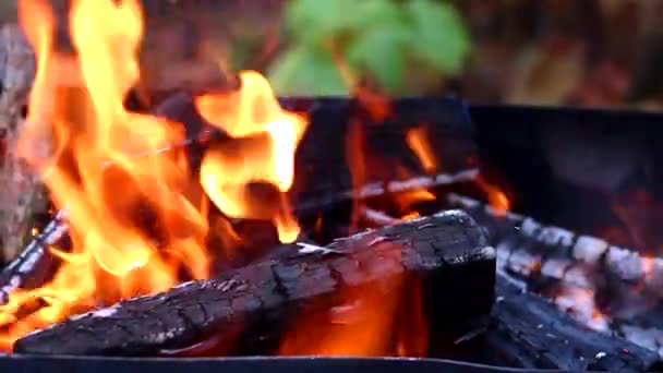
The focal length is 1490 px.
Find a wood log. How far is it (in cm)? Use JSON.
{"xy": [292, 289], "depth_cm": 88.1}
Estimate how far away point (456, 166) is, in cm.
117.6
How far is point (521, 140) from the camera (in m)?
1.237
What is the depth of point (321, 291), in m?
0.883
